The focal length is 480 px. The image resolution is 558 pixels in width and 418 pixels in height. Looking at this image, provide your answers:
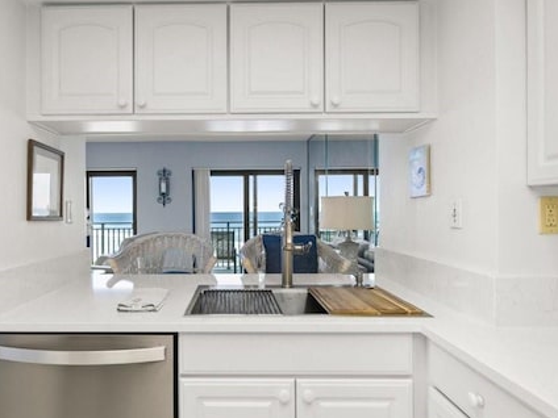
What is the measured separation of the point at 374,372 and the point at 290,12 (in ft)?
4.55

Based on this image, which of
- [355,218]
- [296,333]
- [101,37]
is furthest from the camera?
[355,218]

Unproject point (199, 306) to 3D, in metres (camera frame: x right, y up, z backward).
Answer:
(-0.34, -0.41, -2.02)

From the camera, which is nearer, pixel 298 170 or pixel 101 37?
pixel 101 37

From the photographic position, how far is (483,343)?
141 cm

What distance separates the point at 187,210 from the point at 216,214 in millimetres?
506

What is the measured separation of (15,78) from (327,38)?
1.23m

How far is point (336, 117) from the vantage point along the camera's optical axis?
1.98 metres

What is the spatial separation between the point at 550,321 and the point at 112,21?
74.7 inches

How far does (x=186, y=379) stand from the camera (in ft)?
5.04

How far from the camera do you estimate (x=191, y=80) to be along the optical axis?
1905 millimetres

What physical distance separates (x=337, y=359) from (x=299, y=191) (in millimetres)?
6452

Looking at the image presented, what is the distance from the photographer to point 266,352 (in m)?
1.57

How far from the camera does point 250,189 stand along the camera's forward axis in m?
8.03

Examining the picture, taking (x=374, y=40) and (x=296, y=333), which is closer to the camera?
(x=296, y=333)

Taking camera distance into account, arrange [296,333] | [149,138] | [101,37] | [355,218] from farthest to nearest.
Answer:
[149,138]
[355,218]
[101,37]
[296,333]

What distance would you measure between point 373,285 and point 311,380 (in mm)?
802

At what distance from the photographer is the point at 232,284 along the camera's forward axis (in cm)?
234

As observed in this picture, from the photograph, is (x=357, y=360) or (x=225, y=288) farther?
(x=225, y=288)

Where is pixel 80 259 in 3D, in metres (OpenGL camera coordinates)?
(-1.03, -0.26, -2.42)

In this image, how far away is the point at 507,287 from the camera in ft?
5.22

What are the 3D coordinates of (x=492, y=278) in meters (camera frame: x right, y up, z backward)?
(0.67, -0.22, -1.60)

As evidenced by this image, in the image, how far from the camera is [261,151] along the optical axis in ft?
26.1
